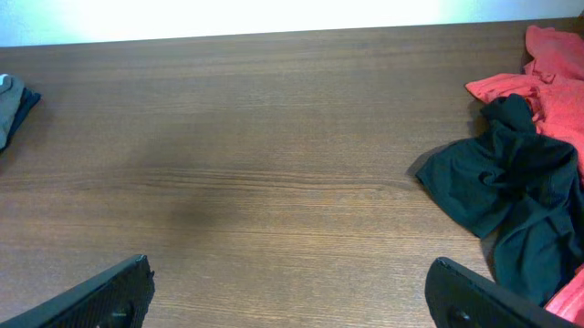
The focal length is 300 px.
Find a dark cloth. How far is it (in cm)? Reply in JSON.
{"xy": [502, 181], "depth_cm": 41.1}
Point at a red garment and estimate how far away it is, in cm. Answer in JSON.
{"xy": [550, 86], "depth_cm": 47.2}
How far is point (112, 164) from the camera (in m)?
0.512
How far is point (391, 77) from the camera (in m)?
0.569
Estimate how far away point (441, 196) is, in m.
0.414
